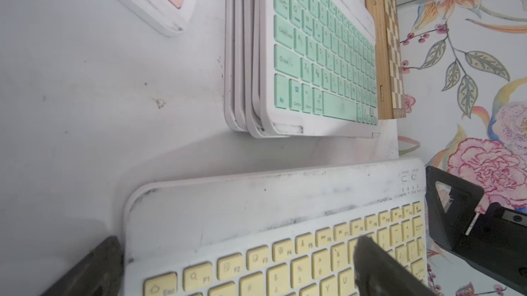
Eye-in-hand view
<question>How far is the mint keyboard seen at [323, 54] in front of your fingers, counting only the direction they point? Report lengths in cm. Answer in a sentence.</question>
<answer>Depth-wise, along the approach, the mint keyboard seen at [323, 54] lies in front of the fingers by 12.8 cm.</answer>
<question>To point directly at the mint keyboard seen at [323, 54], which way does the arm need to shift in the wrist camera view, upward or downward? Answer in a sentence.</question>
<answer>In this camera frame, the fingers aim at the mint keyboard seen at [323, 54] once they move up.</answer>
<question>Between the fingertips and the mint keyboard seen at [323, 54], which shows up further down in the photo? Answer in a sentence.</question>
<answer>In the photo, the fingertips appear further down.</answer>
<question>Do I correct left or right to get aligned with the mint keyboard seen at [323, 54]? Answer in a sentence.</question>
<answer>To bring the tool in line with the mint keyboard seen at [323, 54], nudge it right.</answer>
